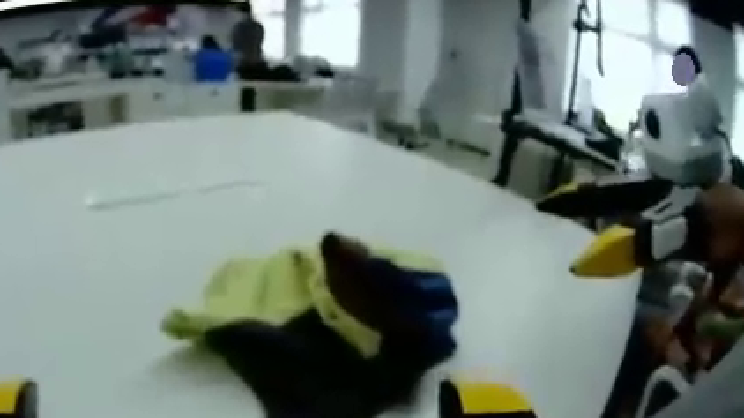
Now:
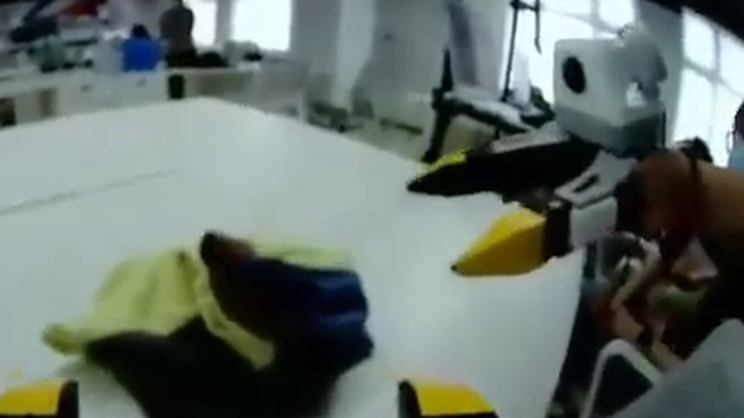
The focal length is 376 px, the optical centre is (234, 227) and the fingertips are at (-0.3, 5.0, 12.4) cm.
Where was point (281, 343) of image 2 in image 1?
[385, 335]
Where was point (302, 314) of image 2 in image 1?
[403, 310]
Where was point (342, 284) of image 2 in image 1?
[437, 285]
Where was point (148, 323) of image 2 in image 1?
[264, 314]
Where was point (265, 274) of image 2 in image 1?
[377, 272]
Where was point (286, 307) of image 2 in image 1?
[391, 303]
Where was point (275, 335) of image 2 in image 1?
[382, 327]
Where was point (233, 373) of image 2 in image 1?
[343, 360]
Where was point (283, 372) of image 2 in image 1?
[385, 362]
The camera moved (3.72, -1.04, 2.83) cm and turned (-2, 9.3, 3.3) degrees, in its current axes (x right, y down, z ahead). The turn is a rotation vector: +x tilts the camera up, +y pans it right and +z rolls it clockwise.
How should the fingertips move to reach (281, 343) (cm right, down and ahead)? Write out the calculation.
Match in image 1: (385, 335)
Lens distortion: too large to triangulate
Depth by eye ≈ 20.7 cm
Right of the camera ≈ 2.7 cm
Down from the camera ≈ 6.6 cm
From the fingertips = (right, down, depth) − fingertips = (2.7, 6.6, 20.7) − (-0.3, 5.0, 12.4) = (3.0, 1.6, 8.3) cm
Is that point where the fingertips would close? no
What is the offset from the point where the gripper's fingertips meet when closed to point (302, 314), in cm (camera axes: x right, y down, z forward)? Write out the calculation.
Match in image 1: (403, 310)
Lens distortion: too large to triangulate
Depth by eye ≈ 20.7 cm
Right of the camera ≈ 3.9 cm
Down from the camera ≈ 5.0 cm
From the fingertips = (right, down, depth) − fingertips = (3.9, 5.0, 20.7) − (-0.3, 5.0, 12.4) = (4.2, 0.0, 8.3) cm
Is that point where the fingertips would close? no
